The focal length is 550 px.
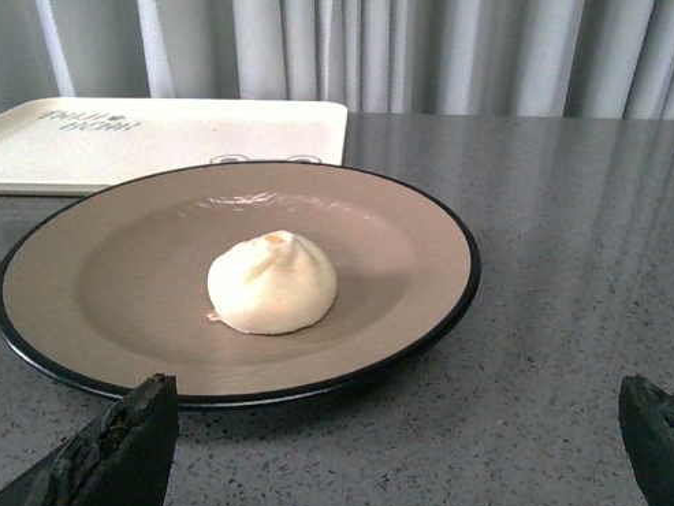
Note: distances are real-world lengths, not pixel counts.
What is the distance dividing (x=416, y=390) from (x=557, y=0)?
1.798 ft

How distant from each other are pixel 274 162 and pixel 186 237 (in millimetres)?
81

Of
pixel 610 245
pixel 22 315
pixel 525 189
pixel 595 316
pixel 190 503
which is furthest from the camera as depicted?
pixel 525 189

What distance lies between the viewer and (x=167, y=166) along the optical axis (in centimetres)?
50.6

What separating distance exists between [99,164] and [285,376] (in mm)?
397

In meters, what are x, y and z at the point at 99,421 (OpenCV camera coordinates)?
(-0.036, 0.026, 0.082)

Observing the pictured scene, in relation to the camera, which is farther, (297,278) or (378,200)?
(378,200)

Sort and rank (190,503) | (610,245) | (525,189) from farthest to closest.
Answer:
1. (525,189)
2. (610,245)
3. (190,503)

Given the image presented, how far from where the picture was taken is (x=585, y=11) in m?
0.641

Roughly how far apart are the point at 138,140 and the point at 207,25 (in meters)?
0.189

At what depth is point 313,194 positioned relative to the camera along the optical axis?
34.8 cm

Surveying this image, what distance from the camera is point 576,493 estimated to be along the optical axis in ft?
0.650

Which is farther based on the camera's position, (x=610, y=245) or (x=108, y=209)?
(x=610, y=245)

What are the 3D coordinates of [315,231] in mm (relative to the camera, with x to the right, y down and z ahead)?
(-13, -13, 329)

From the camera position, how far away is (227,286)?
0.235 meters

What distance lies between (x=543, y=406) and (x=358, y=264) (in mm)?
118

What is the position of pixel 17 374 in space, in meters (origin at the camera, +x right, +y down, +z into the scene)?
(-0.153, 0.058, 0.259)

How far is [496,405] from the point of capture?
0.238 metres

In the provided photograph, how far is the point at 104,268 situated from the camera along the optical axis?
283 millimetres

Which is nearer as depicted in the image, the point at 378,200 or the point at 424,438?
the point at 424,438

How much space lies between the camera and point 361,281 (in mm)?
286

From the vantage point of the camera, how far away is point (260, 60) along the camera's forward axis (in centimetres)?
66.1

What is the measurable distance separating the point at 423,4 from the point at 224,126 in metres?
0.268
